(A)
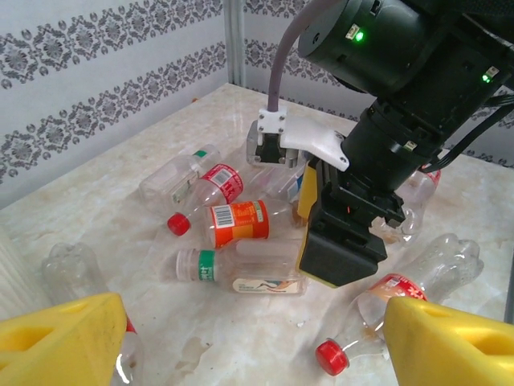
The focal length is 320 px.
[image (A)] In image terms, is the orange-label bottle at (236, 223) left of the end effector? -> yes
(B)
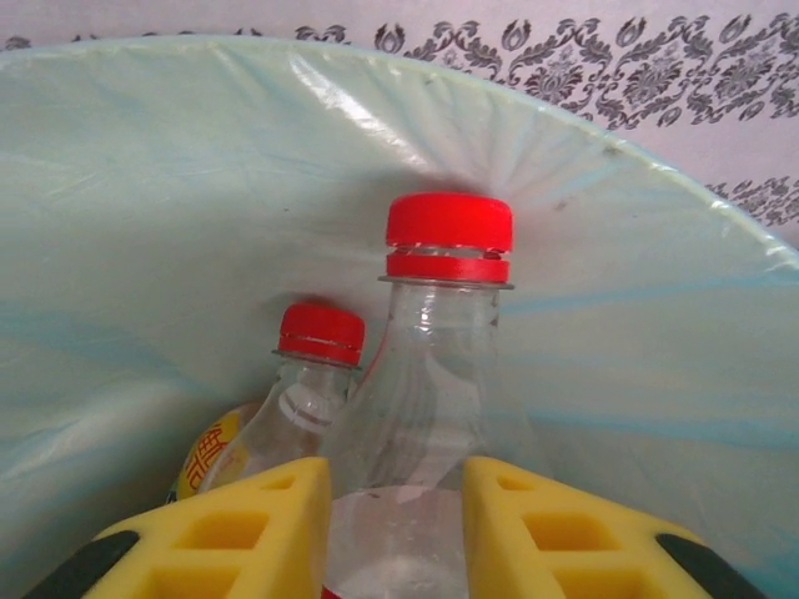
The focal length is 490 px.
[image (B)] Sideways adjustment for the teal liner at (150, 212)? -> Lining my fingers up with the teal liner at (150, 212) takes a sideways move of 63 millimetres to the left.
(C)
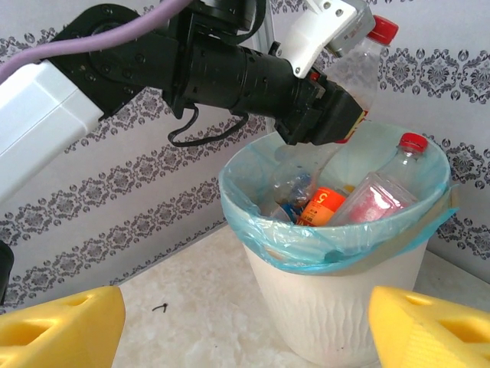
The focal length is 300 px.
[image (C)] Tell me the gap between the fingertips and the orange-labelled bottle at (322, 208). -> From the fingertips, the distance to the orange-labelled bottle at (322, 208) comes to 315 millimetres.
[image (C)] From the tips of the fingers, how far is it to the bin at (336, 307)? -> The gap from the gripper tips to the bin at (336, 307) is around 299 millimetres.
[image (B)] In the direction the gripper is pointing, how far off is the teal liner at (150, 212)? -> Ignoring sideways offset, the teal liner at (150, 212) is ahead of the fingertips along the approach axis by 53 millimetres.
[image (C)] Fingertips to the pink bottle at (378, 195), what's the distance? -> From the end effector fingertips to the pink bottle at (378, 195) it is 264 millimetres.
